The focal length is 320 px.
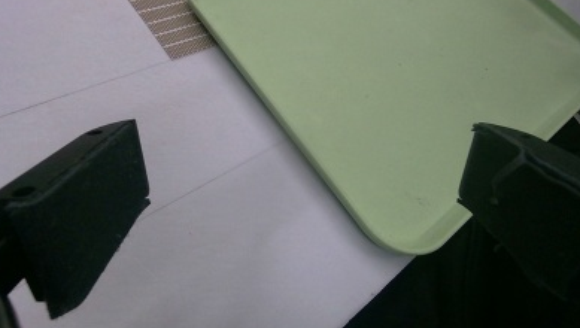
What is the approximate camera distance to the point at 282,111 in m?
0.21

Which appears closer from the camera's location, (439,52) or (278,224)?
(278,224)

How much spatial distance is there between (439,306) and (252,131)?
15.8 centimetres

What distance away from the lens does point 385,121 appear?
0.787ft

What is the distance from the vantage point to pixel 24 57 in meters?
0.19

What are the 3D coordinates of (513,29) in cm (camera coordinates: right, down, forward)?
(23.7, -14.3, 34.6)

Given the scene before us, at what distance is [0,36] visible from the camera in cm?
19.2

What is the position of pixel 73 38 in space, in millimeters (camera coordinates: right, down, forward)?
(-143, -83, 206)

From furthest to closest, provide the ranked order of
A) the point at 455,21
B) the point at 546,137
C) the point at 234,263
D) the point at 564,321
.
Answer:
the point at 455,21 > the point at 546,137 > the point at 564,321 > the point at 234,263

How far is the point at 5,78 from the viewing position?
181 mm

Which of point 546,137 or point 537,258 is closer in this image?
point 537,258

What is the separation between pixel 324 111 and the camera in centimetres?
22.9

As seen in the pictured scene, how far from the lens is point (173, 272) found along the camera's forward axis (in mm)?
159

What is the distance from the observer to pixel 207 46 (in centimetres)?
23.4

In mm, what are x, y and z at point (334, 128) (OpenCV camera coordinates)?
(31, -24, 224)

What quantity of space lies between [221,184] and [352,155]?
0.09 m

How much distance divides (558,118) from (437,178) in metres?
0.15

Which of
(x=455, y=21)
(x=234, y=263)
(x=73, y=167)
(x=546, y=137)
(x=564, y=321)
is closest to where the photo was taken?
(x=73, y=167)

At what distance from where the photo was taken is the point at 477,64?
0.30 m

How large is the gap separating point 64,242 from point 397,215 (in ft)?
0.60

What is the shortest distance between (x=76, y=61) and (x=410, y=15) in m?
0.28

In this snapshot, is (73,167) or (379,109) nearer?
(73,167)

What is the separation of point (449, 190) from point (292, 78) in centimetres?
13.5
